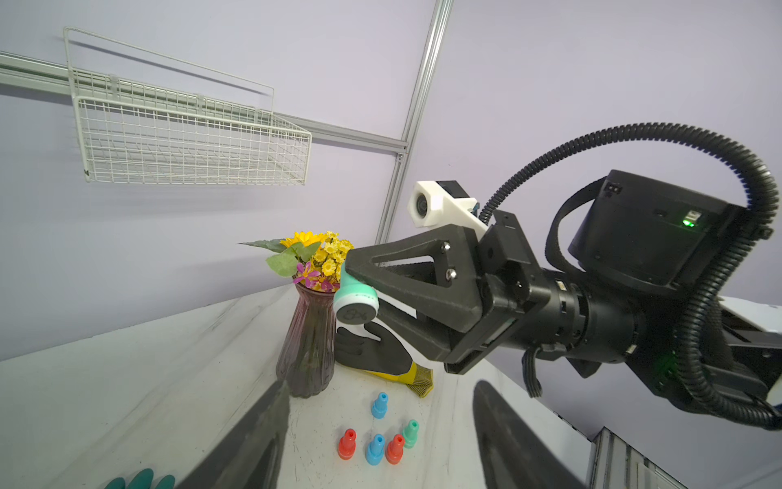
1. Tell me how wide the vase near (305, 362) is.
About 81 mm.
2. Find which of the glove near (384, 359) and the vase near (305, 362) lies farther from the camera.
The glove.
